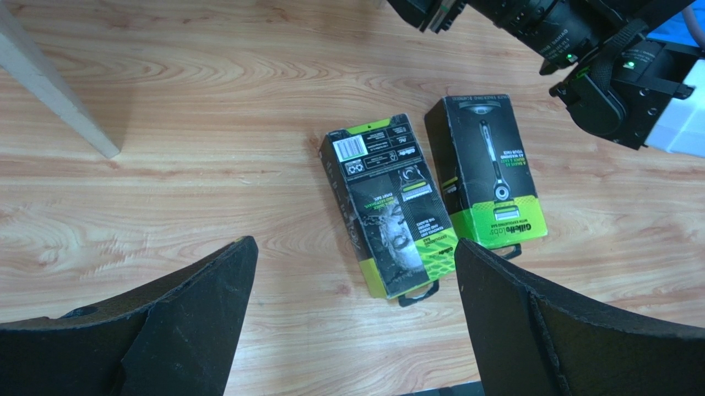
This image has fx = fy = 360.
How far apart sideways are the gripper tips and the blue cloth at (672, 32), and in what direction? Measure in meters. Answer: Should be 0.240 m to the right.
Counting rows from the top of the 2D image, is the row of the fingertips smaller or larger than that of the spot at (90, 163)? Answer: The row number is larger for the fingertips.
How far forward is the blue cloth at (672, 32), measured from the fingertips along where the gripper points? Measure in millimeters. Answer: Around 195 mm forward.
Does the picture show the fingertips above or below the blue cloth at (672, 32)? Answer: The fingertips appear below the blue cloth at (672, 32) in the picture.
